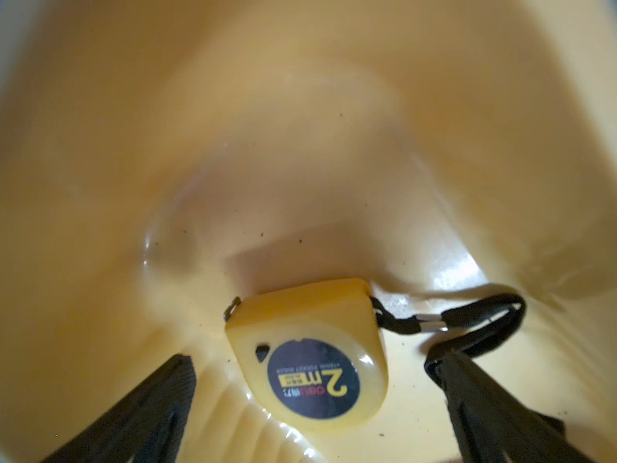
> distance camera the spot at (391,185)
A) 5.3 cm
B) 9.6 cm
B
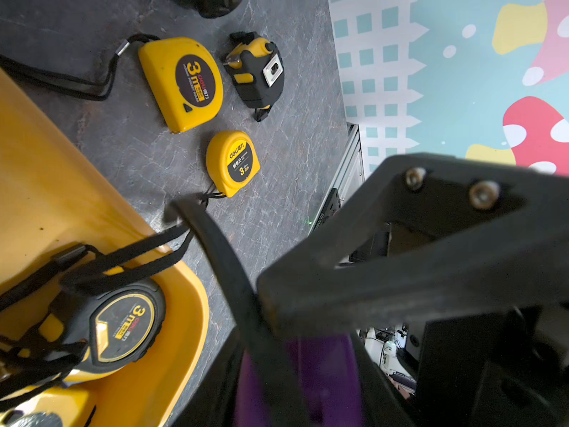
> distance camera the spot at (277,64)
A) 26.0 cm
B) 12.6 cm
A
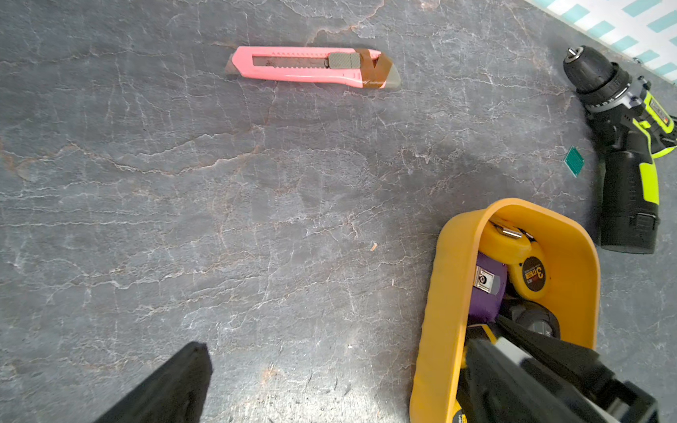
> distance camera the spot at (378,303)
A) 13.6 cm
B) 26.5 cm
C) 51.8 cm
B
